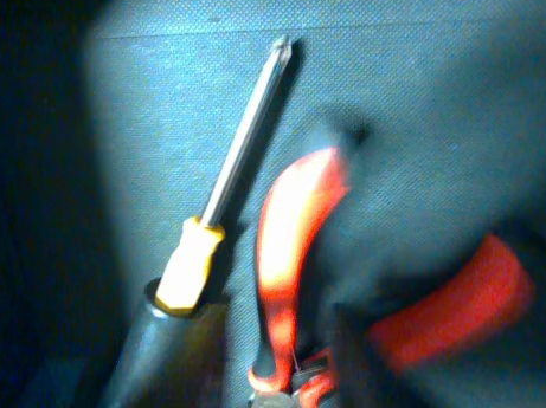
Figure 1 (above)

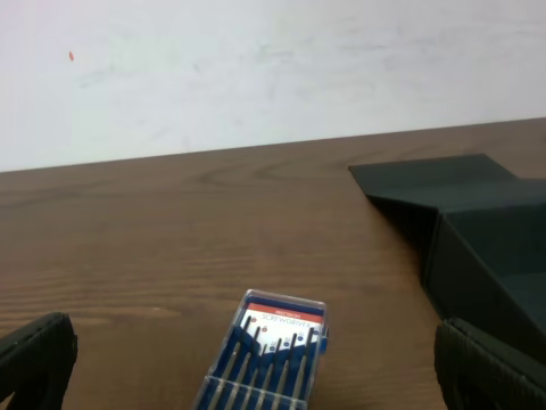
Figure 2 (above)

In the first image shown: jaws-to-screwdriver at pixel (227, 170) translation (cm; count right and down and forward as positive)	(-1.4, -3.4, 2.3)
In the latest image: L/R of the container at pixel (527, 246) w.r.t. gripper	right
